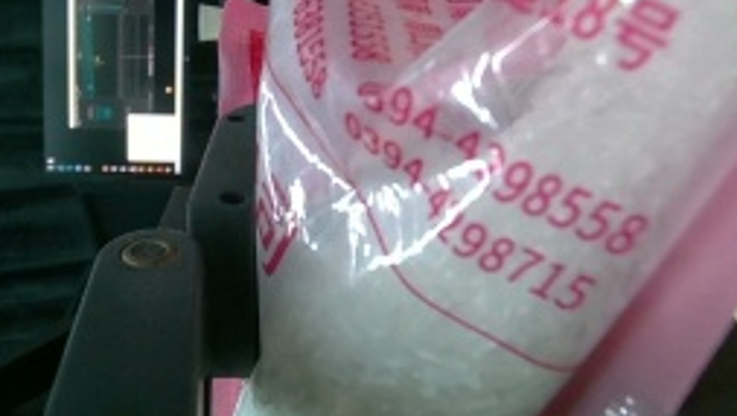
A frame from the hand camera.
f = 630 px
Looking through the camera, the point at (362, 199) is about 0.066 m away.
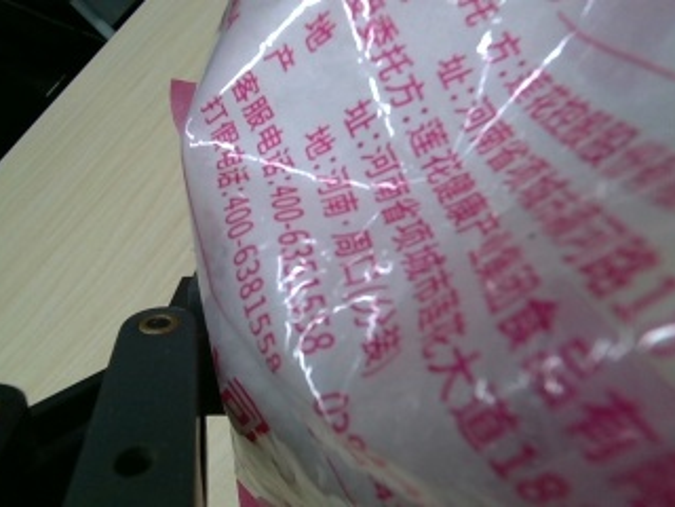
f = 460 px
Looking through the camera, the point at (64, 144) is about 0.371 m away.
